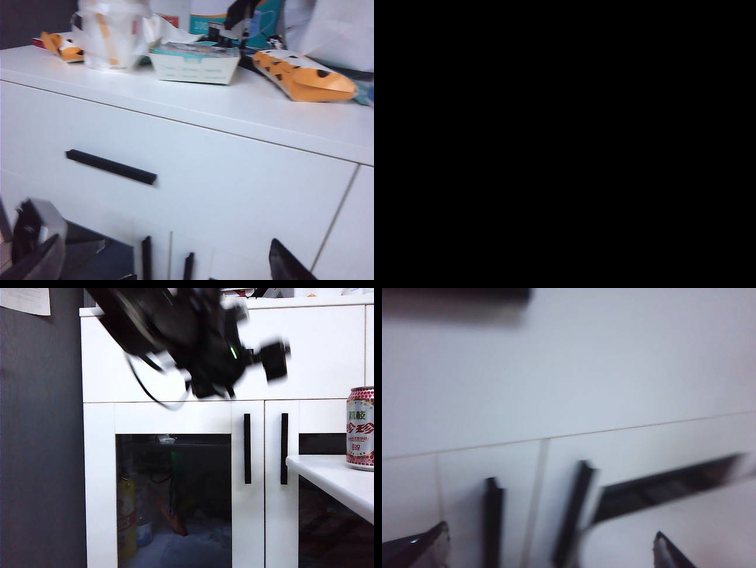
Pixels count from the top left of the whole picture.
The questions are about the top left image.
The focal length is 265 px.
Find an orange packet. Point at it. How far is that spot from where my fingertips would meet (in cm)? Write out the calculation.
Where the fingertips would meet: at (165, 242), depth: about 9.6 cm
Orange packet: at (304, 76), depth: about 32.3 cm
Forward = object depth - fingertip depth = 32.3 - 9.6 = 22.7 cm
Right of the fingertips: about 14.7 cm
Down from the fingertips: about -11.3 cm
Straight-line distance = sqrt(forward^2 + right^2 + down^2) = sqrt(22.7^2 + 14.7^2 + (-11.3)^2) = 29.3 cm
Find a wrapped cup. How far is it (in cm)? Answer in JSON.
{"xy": [111, 35], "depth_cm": 38.7}
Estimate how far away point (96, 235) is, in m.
0.487
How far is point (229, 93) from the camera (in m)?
0.360
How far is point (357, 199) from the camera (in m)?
0.275
